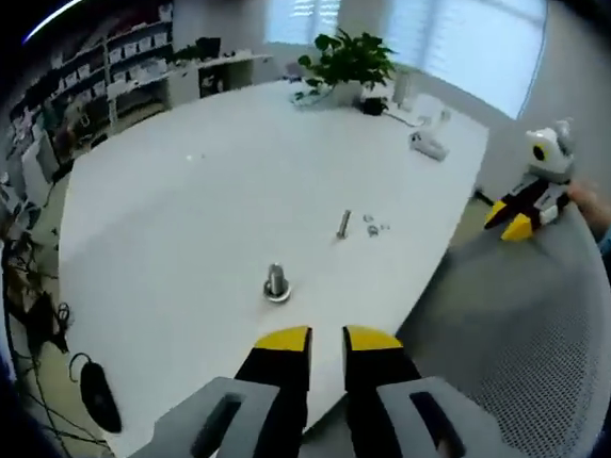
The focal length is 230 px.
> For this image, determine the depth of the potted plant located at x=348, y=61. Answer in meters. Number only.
0.719
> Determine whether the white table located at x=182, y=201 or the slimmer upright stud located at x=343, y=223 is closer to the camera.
slimmer upright stud
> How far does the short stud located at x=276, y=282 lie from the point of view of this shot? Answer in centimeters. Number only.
27.5
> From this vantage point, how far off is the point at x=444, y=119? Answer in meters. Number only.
0.991
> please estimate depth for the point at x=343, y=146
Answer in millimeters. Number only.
625
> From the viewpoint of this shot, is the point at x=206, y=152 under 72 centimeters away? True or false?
True.
